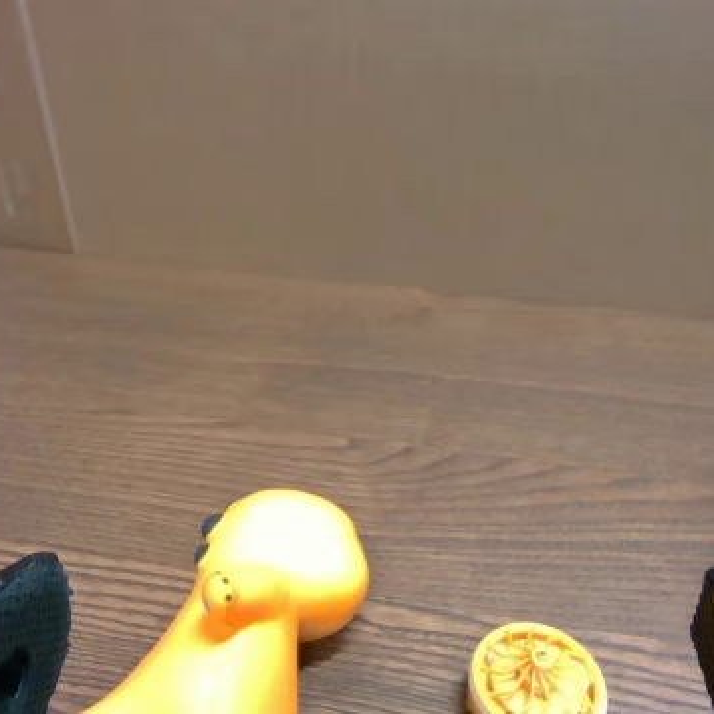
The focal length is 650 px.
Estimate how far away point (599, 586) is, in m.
0.316
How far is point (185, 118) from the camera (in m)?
0.576
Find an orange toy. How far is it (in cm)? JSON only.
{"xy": [280, 582], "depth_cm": 23.3}
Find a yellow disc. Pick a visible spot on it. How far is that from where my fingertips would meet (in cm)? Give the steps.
Where the fingertips would meet: at (380, 587), depth ~ 9.5 cm
Yellow disc: at (532, 667), depth ~ 25.0 cm
Ahead = object depth - fingertip depth = 25.0 - 9.5 = 15.5 cm
Right of the fingertips ~ 5.8 cm
Down from the fingertips ~ 8.6 cm
Straight-line distance = sqrt(ahead**2 + right**2 + down**2) = sqrt(15.5**2 + 5.8**2 + 8.6**2) = 18.7 cm
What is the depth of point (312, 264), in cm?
62.7
